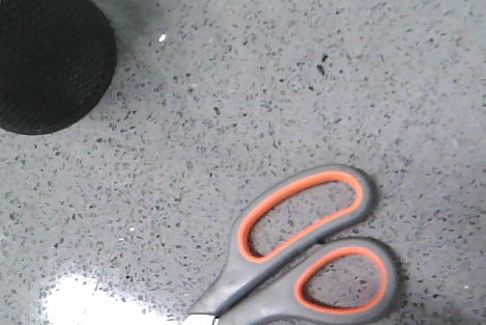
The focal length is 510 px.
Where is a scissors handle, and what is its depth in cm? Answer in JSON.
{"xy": [248, 269], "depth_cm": 23.6}
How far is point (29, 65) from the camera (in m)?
0.22
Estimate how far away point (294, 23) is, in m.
0.27
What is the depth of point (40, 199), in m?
0.26
